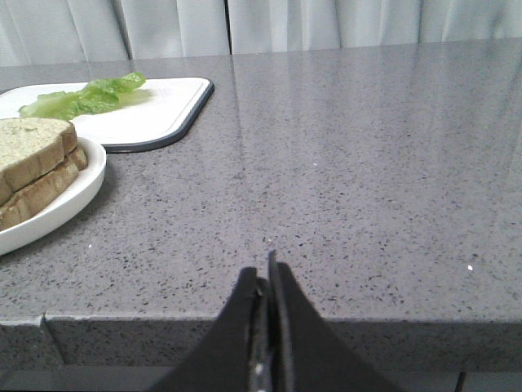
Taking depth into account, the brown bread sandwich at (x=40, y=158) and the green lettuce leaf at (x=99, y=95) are 208 millimetres apart.
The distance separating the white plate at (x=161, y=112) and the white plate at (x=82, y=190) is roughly 208 millimetres.
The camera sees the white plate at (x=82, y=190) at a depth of 278 millimetres.
